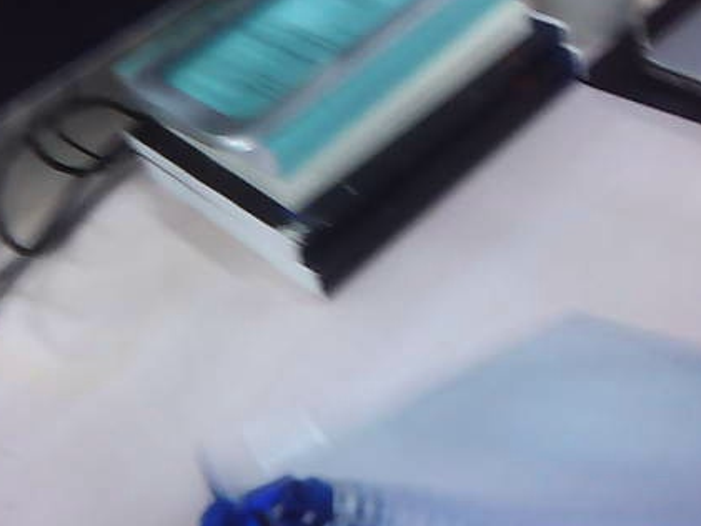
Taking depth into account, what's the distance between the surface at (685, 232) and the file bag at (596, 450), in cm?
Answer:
The vector from the surface at (685, 232) to the file bag at (596, 450) has a length of 17.9 cm.
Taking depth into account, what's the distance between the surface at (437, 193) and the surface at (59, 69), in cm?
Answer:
The vector from the surface at (437, 193) to the surface at (59, 69) has a length of 26.8 cm.
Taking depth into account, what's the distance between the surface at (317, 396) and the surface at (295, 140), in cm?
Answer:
The vector from the surface at (317, 396) to the surface at (295, 140) has a length of 16.0 cm.
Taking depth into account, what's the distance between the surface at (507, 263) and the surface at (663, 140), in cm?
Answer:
The vector from the surface at (507, 263) to the surface at (663, 140) has a length of 16.1 cm.
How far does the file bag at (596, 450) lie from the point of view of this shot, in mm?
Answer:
The depth of the file bag at (596, 450) is 393 mm.
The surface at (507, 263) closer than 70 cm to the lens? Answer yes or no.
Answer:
yes
